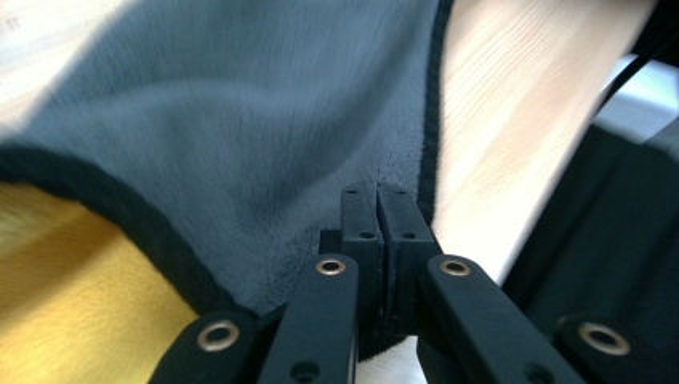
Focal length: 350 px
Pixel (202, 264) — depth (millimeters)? 106 millimeters
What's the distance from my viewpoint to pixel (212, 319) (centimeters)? 6.1 centimeters
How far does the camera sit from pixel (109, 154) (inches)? 4.6 inches
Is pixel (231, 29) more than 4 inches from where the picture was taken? yes
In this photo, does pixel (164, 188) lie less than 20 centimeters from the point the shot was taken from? yes
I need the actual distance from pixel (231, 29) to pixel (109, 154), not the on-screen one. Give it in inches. 3.6 inches
